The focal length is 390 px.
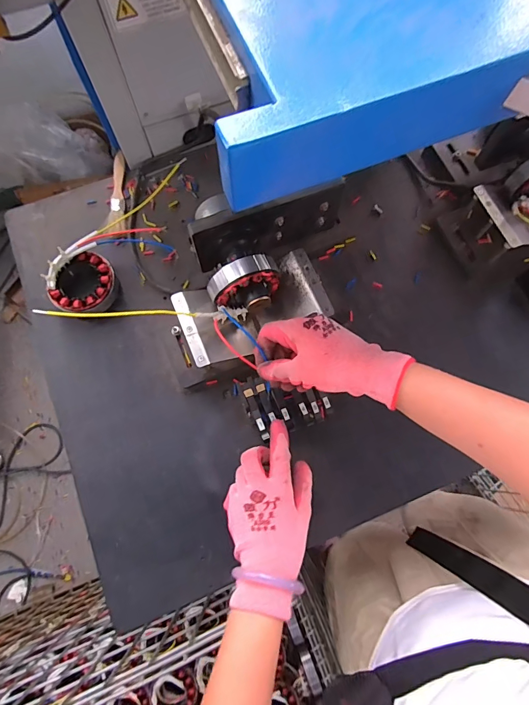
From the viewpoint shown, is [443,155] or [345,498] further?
[443,155]

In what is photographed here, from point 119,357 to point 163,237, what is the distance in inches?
7.33

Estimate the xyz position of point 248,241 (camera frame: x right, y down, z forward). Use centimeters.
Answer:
(-1.9, -13.7, 48.3)

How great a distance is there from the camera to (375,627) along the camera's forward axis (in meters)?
0.484

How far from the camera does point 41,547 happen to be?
1175 millimetres

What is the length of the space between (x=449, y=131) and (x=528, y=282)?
41.5 centimetres

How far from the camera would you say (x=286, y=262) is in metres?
0.509

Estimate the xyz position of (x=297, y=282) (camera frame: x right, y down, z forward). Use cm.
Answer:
(4.2, -8.9, 50.1)

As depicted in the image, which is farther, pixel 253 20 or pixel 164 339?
pixel 164 339

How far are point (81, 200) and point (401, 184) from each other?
0.491m

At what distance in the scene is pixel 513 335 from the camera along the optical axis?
546 mm

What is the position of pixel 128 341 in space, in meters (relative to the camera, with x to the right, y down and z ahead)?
(-0.185, -0.016, 0.536)

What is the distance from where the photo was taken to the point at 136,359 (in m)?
0.532

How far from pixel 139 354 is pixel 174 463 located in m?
0.154

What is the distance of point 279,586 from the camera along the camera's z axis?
0.359 metres

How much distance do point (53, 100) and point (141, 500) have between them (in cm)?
135.3

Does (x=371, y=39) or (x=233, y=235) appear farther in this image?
(x=233, y=235)

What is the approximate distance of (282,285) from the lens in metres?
0.507

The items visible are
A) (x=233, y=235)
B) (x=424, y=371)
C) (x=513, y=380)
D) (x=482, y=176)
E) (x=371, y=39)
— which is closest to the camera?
(x=371, y=39)

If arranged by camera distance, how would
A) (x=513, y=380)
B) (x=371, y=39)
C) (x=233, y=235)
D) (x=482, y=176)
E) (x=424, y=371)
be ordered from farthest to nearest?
1. (x=482, y=176)
2. (x=513, y=380)
3. (x=233, y=235)
4. (x=424, y=371)
5. (x=371, y=39)

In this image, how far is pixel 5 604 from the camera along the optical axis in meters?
1.135

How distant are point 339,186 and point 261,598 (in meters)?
0.447

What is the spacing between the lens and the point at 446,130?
235 millimetres
